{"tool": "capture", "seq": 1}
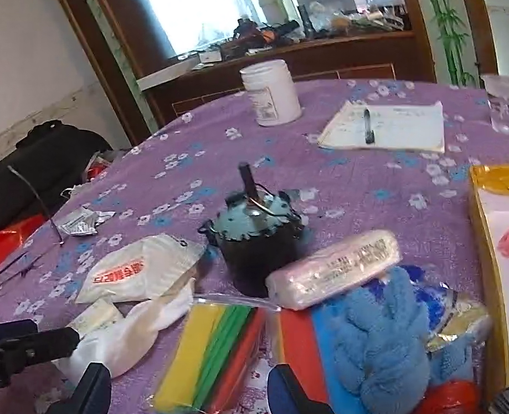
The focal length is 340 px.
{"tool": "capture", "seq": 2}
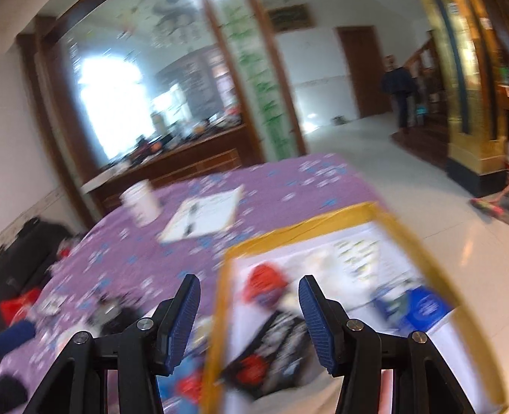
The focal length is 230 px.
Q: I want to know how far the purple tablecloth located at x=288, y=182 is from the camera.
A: 57.5 cm.
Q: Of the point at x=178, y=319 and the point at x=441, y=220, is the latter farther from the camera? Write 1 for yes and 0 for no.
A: 1
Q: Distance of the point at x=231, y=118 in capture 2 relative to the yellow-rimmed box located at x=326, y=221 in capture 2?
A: 105.7 cm.
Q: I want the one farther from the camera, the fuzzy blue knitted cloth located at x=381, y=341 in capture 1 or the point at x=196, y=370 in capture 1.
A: The point at x=196, y=370 in capture 1.
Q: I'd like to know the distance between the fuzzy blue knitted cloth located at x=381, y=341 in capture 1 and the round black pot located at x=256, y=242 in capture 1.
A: 11.6 cm.
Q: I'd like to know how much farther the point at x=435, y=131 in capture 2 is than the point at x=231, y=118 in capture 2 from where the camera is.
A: 83.0 cm.
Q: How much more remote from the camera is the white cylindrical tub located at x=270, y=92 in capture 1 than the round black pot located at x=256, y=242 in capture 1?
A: 35.0 cm.
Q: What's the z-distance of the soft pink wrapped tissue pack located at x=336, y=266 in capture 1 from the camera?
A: 18.7 cm.
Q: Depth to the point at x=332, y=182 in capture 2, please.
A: 49.8 cm.
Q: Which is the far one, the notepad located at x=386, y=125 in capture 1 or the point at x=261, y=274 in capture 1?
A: The notepad located at x=386, y=125 in capture 1.
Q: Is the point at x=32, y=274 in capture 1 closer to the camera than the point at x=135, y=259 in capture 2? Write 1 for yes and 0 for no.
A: 1
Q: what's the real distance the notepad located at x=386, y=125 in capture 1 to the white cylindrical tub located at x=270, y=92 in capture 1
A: 20.4 cm.
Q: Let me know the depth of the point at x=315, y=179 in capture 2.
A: 54.3 cm.
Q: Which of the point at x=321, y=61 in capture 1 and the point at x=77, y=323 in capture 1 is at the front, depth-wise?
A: The point at x=77, y=323 in capture 1.
